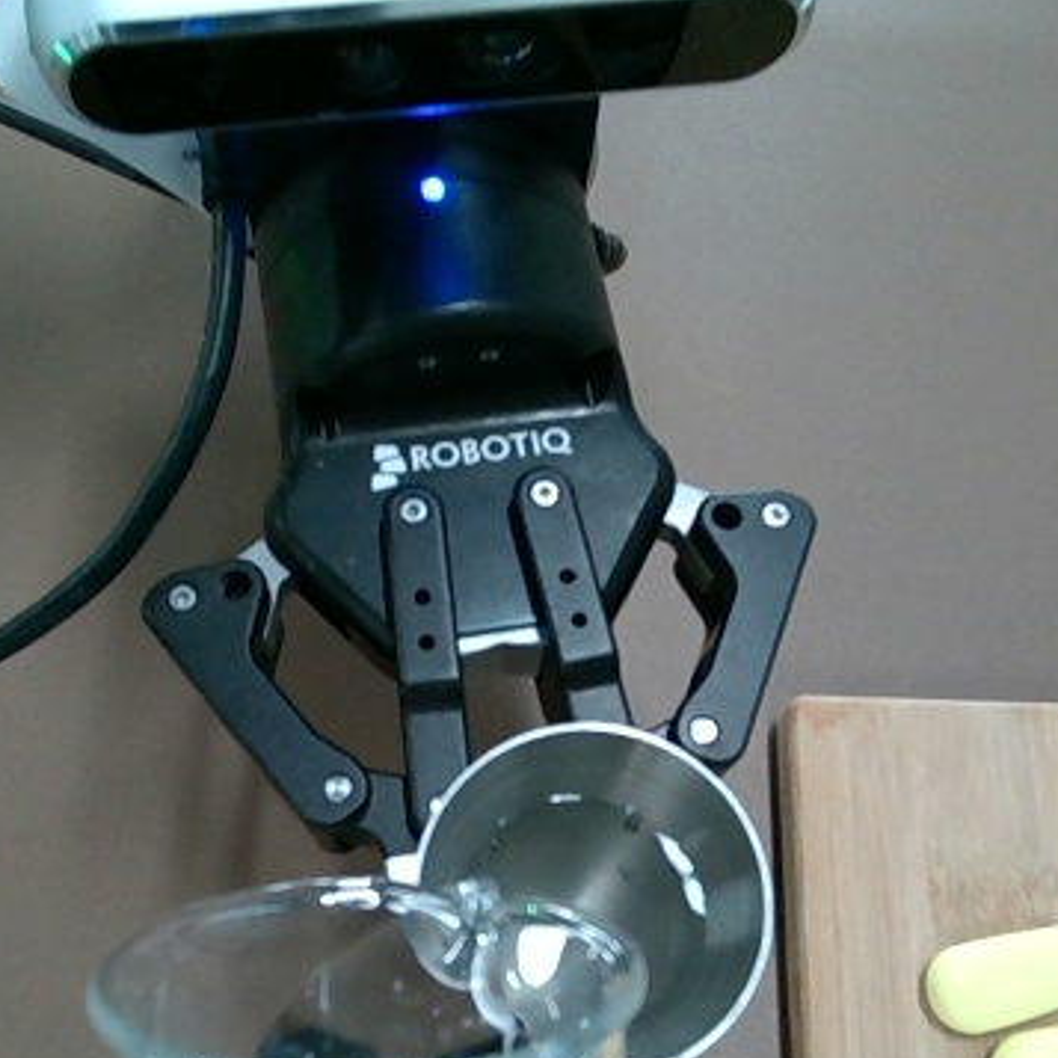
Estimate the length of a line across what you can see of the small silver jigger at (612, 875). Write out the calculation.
Actual size: about 5.2 cm
Edges: (483, 760), (748, 997)
Size in the image = sqrt((748 - 483)^2 + (997 - 760)^2) = 356 px
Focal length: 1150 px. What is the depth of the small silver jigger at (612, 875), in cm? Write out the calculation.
Distance = focal length * actual size / size in the image = 1150 * 5.2 / 356 = 16.8 cm
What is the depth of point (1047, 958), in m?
0.294
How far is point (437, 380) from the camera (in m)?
0.219
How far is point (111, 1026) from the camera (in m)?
0.113
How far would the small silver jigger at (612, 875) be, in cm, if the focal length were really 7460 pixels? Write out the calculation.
Distance = focal length * actual size / size in the image = 7460 * 5.2 / 356 = 109.0 cm
